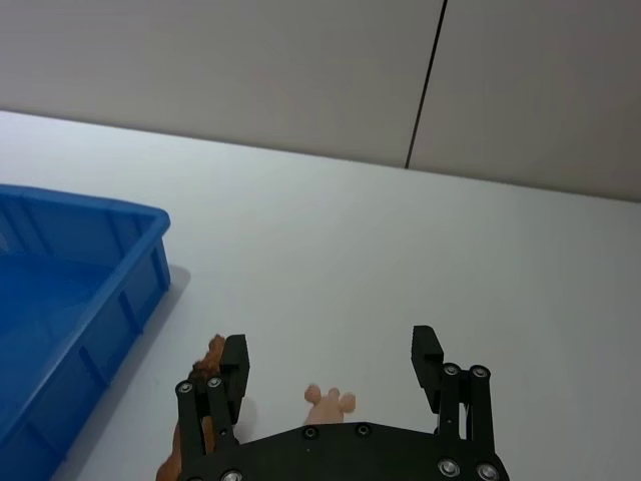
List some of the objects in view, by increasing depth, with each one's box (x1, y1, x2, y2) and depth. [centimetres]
brown toy animal: [304, 385, 356, 425], 27.3 cm
blue plastic bin: [0, 185, 170, 481], 34.1 cm

